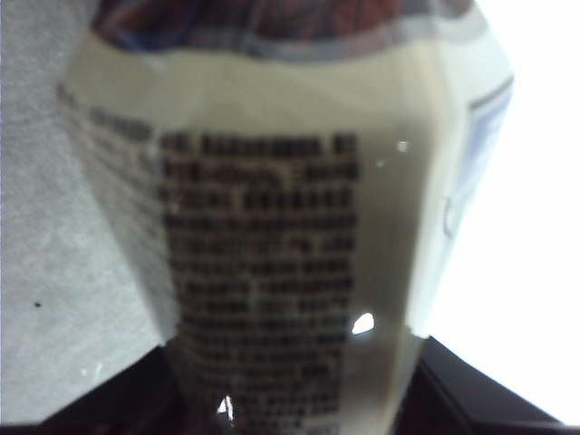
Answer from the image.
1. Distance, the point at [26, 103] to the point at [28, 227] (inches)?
2.7 inches
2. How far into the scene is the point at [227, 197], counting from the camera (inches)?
2.4 inches
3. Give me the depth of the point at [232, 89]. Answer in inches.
3.6 inches
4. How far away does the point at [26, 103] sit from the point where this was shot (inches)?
7.4 inches
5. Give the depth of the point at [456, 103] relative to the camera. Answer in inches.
5.9 inches
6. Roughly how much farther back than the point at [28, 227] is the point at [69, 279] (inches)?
1.5 inches
